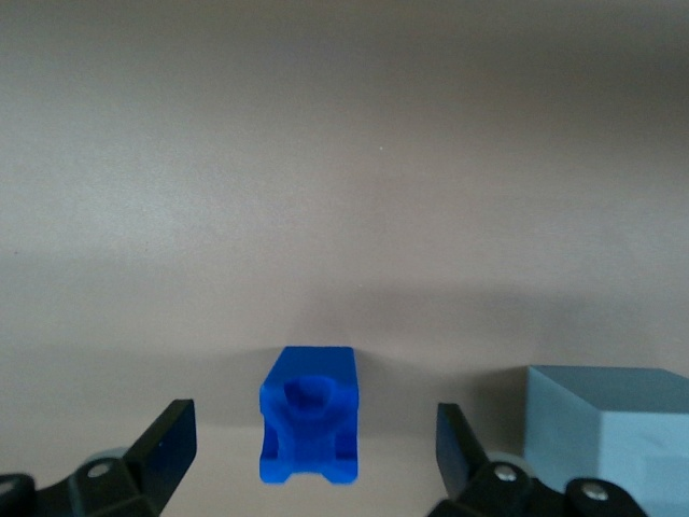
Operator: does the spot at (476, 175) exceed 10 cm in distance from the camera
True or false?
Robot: True
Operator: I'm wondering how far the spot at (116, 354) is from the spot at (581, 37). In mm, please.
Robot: Estimated: 365 mm.
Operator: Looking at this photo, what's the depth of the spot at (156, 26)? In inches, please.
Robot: I'd say 10 in.
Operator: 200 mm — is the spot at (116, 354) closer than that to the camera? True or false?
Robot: False
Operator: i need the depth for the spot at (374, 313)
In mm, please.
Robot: Estimated at 268 mm.
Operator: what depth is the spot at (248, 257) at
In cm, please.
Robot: Around 27 cm.
